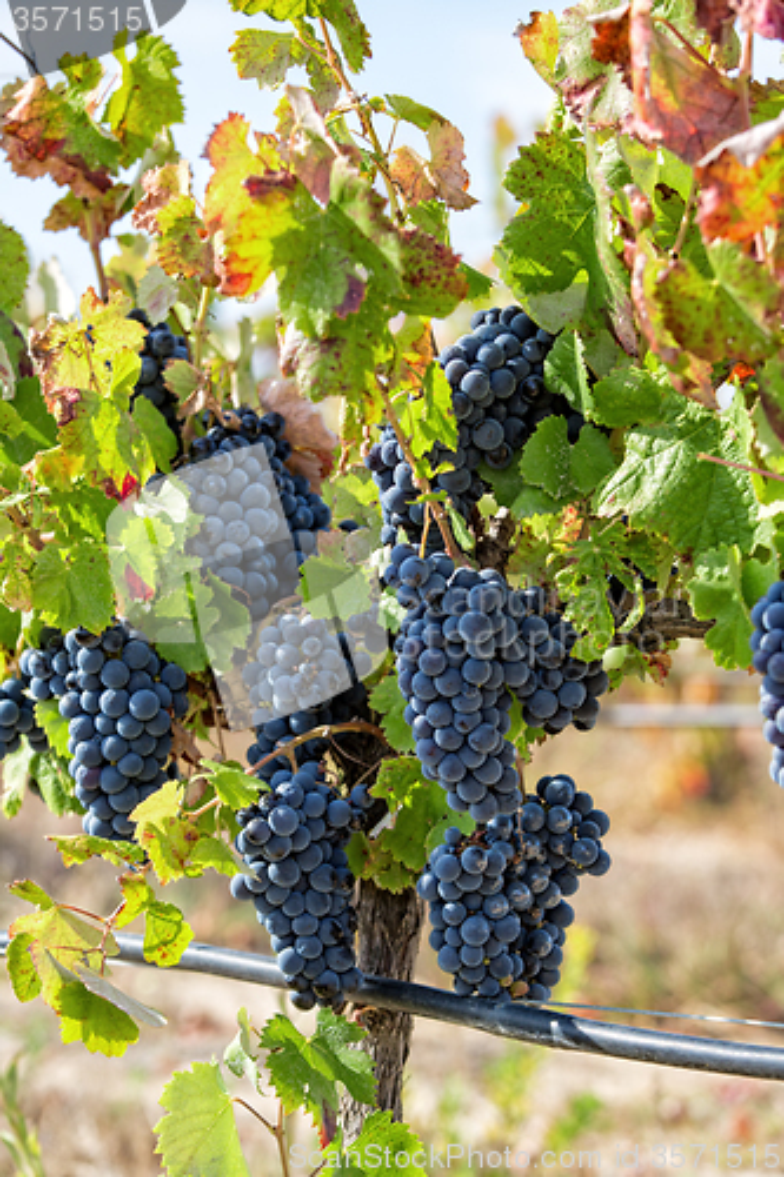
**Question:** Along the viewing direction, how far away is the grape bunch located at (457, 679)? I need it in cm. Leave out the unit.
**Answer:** 73.0

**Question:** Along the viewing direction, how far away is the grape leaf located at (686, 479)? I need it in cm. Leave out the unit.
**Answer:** 69.5

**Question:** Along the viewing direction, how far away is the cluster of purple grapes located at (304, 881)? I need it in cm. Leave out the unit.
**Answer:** 84.2

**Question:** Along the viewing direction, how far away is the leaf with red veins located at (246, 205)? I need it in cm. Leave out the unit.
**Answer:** 68.6

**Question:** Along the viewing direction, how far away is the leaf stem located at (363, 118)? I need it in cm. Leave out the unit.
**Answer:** 77.3

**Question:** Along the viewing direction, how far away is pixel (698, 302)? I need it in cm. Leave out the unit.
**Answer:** 61.3

